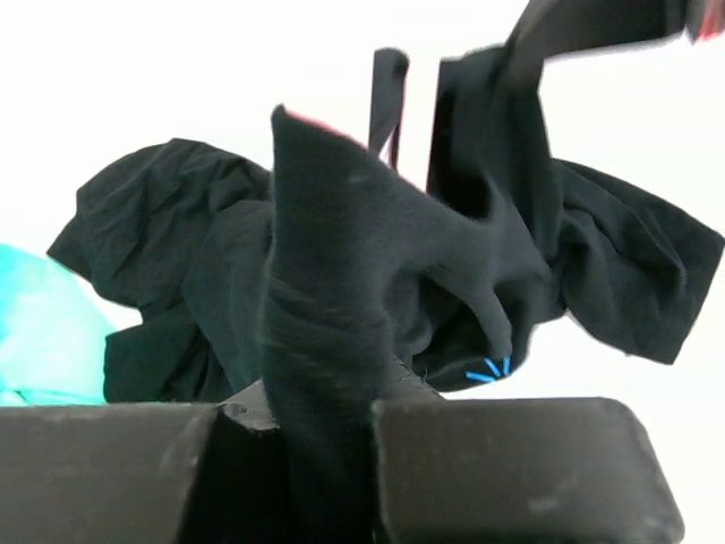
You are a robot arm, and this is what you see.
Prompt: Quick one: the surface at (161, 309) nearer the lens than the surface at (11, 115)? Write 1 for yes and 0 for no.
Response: 1

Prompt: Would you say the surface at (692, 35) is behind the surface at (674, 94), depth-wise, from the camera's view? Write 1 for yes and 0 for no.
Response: 0

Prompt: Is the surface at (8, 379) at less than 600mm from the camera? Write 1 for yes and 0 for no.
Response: 1

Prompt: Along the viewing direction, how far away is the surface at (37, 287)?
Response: That's 380mm.

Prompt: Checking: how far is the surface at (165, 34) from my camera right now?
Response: Roughly 418mm from the viewpoint.

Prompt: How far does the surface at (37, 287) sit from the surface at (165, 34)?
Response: ~260mm

